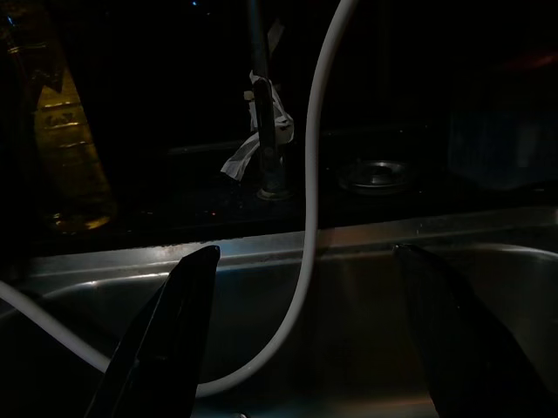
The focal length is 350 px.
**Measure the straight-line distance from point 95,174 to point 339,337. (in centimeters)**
28.9

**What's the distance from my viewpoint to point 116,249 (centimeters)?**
33.9

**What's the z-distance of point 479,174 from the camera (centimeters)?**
33.4

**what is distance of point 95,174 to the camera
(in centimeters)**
34.6

